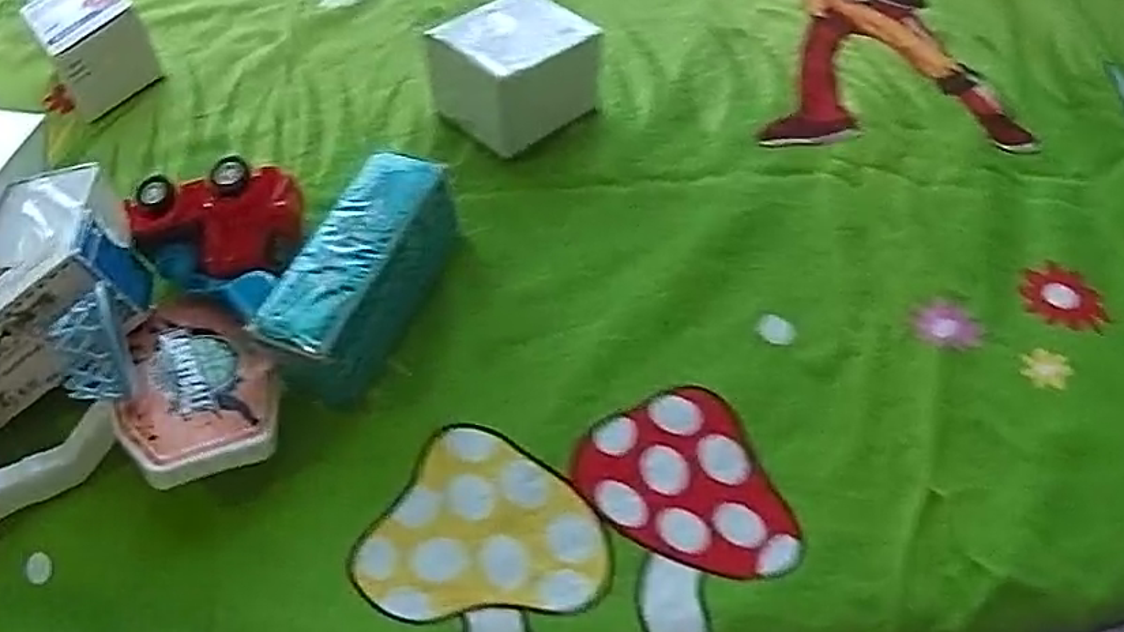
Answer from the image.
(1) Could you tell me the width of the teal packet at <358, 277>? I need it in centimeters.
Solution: 4 centimeters
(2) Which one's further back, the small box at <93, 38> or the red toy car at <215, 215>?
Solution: the small box
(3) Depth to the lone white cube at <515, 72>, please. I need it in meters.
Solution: 0.24 meters
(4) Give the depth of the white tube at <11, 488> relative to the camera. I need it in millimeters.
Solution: 221 millimeters
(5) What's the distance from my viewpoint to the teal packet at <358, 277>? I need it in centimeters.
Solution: 22 centimeters
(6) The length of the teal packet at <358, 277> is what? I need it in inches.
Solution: 3 inches
